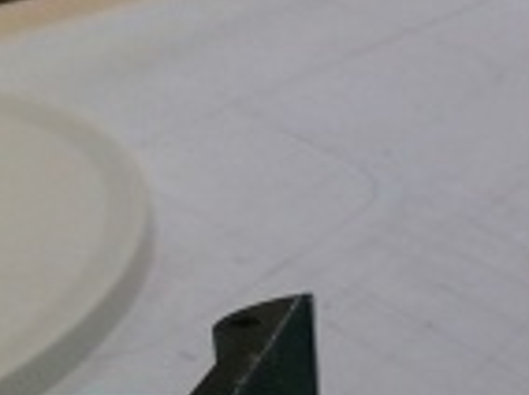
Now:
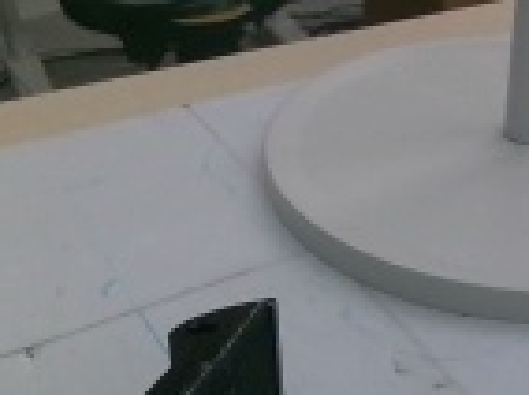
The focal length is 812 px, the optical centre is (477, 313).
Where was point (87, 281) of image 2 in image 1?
out of view
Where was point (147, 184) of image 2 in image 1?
out of view
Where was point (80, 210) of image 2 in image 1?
out of view
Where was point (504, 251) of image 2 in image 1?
out of view
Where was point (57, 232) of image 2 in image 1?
out of view
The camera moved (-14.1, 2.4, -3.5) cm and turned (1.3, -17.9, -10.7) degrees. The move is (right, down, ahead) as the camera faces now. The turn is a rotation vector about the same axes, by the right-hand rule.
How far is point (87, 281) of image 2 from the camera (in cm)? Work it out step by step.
In image 1: out of view, so can't triangulate
Depth by eye ≈ 26.7 cm
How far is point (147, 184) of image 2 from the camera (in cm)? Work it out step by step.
In image 1: out of view, so can't triangulate
Depth by eye ≈ 31.5 cm
